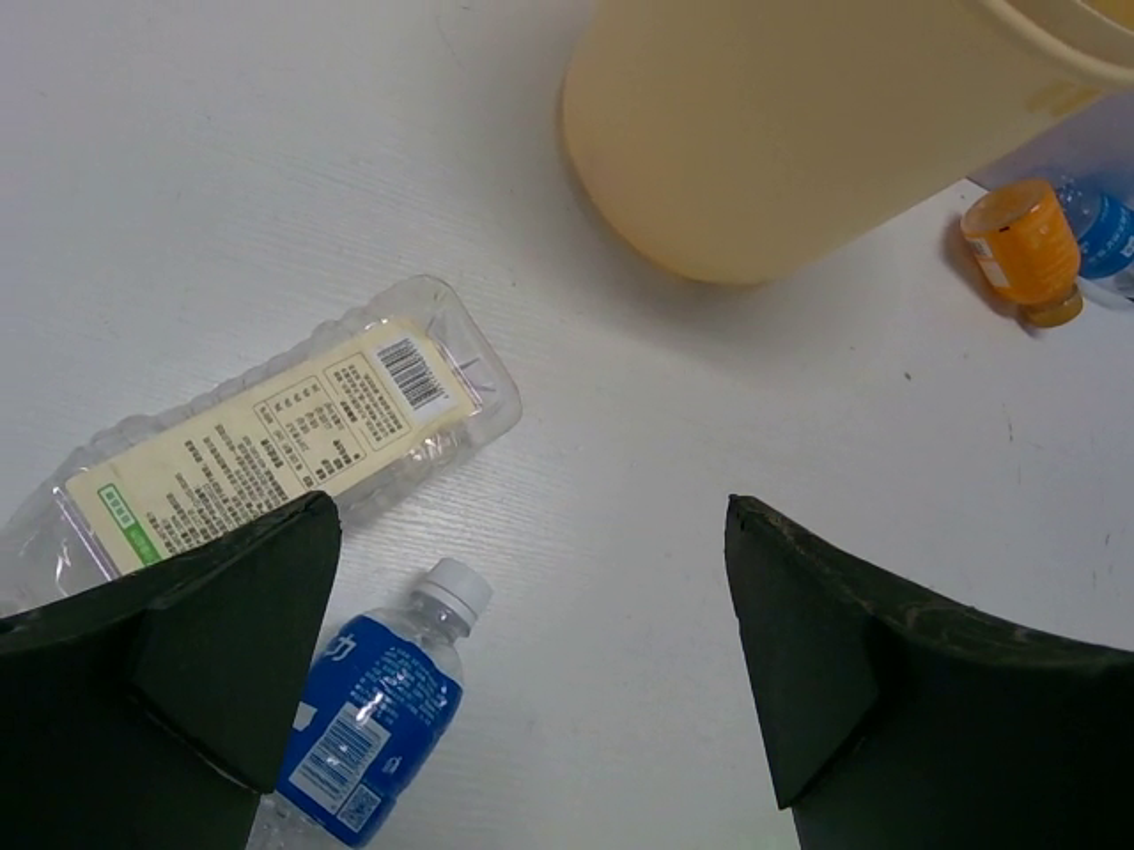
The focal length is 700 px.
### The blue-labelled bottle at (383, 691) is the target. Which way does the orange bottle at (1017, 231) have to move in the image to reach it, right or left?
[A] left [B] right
A

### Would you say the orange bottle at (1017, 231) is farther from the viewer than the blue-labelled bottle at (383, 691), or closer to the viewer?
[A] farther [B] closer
A

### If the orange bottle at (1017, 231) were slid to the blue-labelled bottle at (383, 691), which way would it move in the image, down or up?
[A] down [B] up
A

